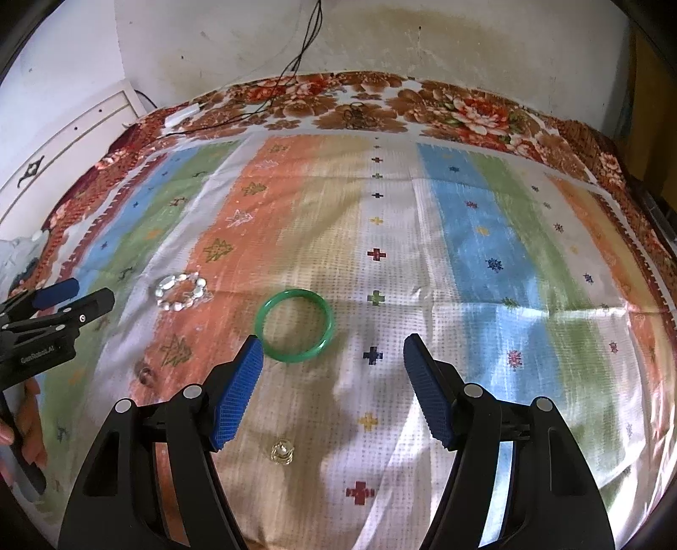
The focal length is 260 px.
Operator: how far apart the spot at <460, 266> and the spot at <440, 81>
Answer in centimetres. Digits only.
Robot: 73.3
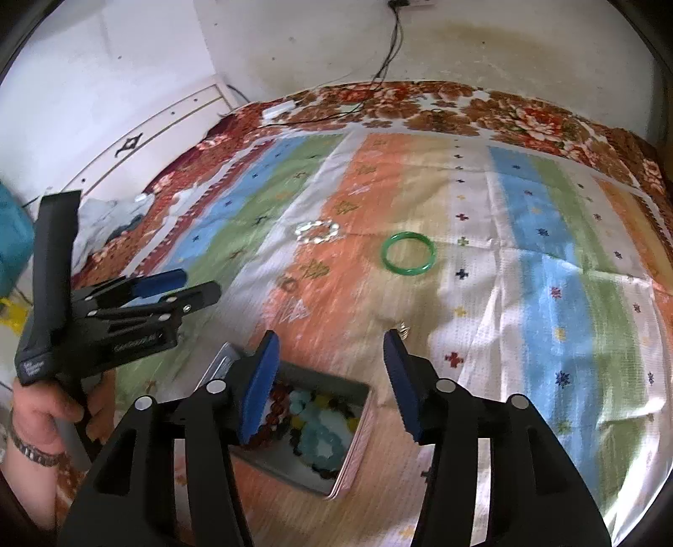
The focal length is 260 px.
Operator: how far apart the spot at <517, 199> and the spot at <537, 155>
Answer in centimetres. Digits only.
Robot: 29.0
